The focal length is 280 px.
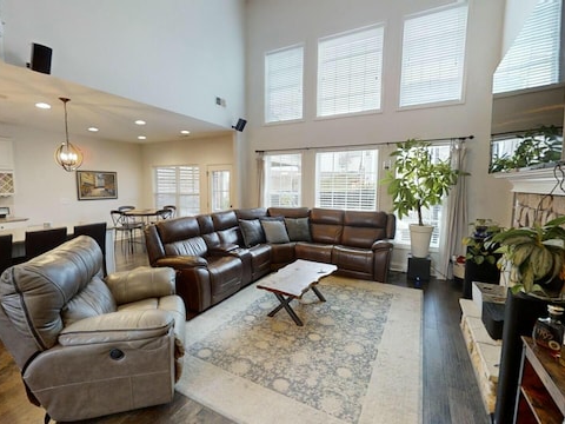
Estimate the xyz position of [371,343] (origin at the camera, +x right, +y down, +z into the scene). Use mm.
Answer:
(774, 1168, 2607)

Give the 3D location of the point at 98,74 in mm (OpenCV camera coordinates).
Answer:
(-2218, -1643, 3235)

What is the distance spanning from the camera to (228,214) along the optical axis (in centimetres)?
451

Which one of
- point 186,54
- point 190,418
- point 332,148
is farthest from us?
point 332,148

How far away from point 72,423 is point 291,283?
198 centimetres

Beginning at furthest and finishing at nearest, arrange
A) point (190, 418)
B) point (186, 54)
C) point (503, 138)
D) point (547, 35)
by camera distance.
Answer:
point (186, 54) > point (503, 138) > point (547, 35) > point (190, 418)

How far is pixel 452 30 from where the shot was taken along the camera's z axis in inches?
178

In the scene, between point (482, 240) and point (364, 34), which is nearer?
point (482, 240)

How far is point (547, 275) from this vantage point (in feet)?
4.71

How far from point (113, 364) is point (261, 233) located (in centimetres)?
331

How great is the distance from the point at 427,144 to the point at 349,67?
1.98 metres

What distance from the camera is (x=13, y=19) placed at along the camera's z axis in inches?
97.4

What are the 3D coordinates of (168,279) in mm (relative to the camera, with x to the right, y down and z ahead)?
(-1009, 595, 2426)

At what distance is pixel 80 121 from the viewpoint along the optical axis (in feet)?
15.9

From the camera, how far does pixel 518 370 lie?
5.12ft

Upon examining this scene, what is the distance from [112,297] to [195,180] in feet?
17.2

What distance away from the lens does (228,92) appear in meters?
5.57

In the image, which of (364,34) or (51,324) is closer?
(51,324)

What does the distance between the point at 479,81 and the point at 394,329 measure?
379 centimetres

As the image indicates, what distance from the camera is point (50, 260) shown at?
1.58 metres

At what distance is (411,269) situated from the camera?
4437mm

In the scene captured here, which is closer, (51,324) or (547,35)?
(51,324)

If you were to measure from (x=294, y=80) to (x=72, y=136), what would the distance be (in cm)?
504
